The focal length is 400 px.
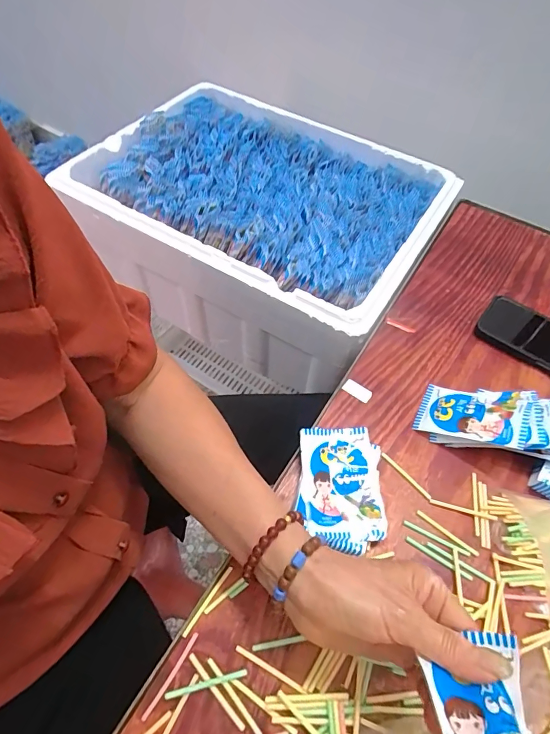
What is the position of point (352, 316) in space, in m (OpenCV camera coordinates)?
(0.098, -0.064, 0.507)

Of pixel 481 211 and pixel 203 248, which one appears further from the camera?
pixel 481 211

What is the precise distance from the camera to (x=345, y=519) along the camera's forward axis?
0.367 metres

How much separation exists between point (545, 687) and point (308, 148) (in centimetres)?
83.0

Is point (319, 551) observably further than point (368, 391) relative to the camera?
No

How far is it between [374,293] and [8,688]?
21.46 inches

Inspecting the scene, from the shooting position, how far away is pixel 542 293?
56.6 centimetres

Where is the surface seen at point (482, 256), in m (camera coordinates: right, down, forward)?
(0.314, -0.168, 0.608)

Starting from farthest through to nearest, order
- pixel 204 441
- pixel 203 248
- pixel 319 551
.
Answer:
pixel 203 248 > pixel 204 441 > pixel 319 551

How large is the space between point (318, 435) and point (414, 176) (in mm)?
551

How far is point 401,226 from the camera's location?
2.103 feet

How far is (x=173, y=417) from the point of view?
318 millimetres

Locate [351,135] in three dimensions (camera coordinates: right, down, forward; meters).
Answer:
(0.141, -0.426, 0.738)

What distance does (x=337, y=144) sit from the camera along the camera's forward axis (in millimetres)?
766

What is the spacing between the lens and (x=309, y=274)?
1.936ft

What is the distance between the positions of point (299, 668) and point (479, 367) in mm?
376

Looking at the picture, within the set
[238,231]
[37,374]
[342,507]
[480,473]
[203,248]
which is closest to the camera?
[37,374]

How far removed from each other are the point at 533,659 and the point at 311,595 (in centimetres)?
22.0

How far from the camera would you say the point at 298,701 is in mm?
299

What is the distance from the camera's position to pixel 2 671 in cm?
32.0

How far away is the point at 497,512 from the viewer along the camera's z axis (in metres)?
0.387

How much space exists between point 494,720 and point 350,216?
0.628 meters

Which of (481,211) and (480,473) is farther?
(481,211)
